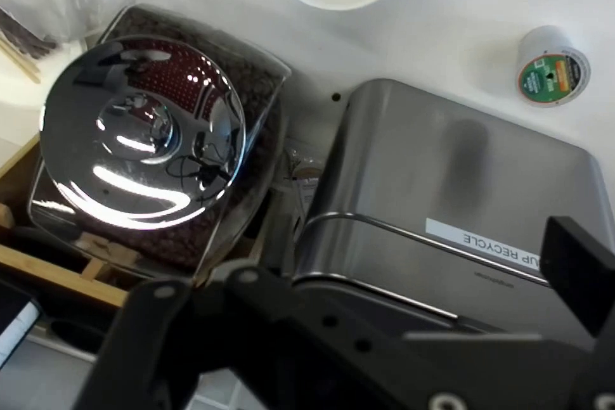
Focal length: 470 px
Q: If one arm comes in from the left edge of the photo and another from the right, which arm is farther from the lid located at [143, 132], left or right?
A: Right.
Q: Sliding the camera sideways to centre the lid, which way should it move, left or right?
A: Left.
